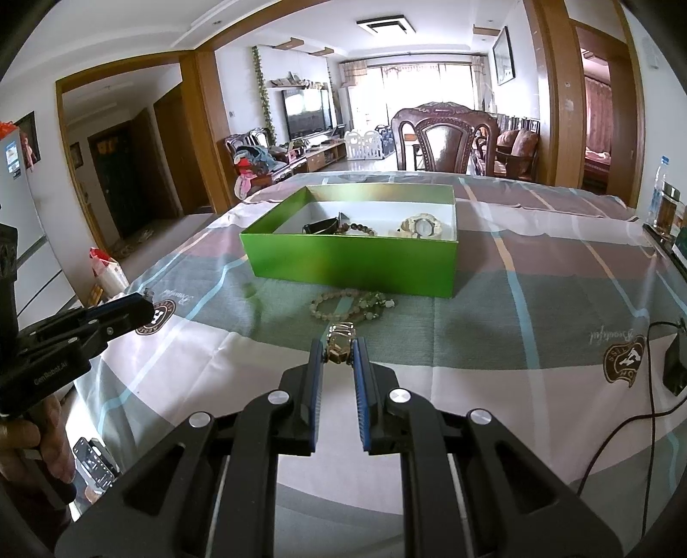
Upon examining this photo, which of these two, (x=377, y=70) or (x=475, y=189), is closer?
(x=475, y=189)

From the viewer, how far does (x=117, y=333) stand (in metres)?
0.127

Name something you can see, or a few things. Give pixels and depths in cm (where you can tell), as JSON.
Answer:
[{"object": "black band", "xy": [320, 226]}, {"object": "gold watch", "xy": [340, 341]}, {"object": "green box", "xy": [352, 262], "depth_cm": 30.2}, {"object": "pale bead bracelet", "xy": [350, 303]}, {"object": "white watch", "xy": [421, 226], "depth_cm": 38.8}, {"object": "dark bead bracelet", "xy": [360, 228]}]

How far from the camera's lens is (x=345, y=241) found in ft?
0.942

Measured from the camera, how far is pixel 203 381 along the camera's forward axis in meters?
0.237

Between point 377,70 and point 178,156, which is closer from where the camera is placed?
point 178,156

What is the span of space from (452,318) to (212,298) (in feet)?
1.053

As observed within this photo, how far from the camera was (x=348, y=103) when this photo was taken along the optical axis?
5.092 metres

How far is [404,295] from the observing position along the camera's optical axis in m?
0.304

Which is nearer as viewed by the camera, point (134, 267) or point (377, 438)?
point (377, 438)

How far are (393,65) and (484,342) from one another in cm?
633.9

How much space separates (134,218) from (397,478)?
512.8cm

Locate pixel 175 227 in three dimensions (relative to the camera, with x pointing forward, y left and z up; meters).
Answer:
(3.323, 2.426, 0.766)

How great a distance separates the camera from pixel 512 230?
0.386 meters

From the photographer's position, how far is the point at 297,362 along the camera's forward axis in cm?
24.8

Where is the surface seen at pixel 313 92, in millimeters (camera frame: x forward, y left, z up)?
(4275, 527, 3720)

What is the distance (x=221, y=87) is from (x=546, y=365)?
156.44 inches

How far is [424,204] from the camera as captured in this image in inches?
16.72
